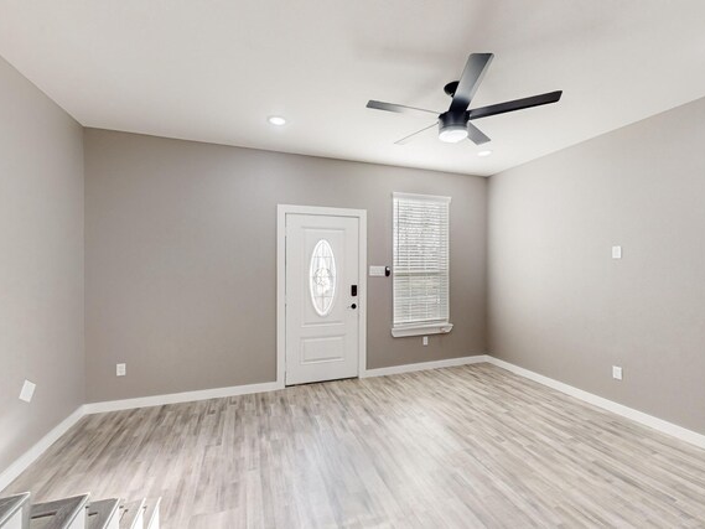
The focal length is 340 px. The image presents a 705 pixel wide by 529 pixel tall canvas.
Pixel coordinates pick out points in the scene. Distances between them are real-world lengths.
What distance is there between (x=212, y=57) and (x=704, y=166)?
379 centimetres

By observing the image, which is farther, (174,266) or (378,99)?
(174,266)

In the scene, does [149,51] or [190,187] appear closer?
[149,51]

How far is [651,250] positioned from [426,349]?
2.74 m

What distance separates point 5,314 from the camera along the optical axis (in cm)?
235

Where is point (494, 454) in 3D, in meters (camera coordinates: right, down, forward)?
(1.09, 1.45, 2.58)

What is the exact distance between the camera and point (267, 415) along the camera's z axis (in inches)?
131

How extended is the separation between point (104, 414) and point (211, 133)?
2.96m

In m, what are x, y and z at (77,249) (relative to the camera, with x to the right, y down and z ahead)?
(-2.59, -0.14, 3.33)

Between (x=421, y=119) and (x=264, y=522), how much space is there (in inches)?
126

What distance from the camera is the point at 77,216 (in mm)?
3327

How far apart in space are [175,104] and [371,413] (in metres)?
3.29

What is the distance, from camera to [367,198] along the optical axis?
4.46m

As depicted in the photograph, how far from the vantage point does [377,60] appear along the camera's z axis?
225 cm

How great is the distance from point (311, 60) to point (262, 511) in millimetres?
2826

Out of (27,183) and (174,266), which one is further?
(174,266)

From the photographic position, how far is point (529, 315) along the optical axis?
170 inches

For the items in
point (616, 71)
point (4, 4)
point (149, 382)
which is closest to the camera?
point (4, 4)

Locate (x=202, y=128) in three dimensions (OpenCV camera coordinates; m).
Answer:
(-1.46, -1.34, 3.41)

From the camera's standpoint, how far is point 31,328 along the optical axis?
2.62m

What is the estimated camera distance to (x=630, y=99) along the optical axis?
106 inches

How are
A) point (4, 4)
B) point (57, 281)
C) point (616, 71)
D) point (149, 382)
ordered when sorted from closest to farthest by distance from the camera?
point (4, 4)
point (616, 71)
point (57, 281)
point (149, 382)

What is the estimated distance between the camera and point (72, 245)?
3.24m
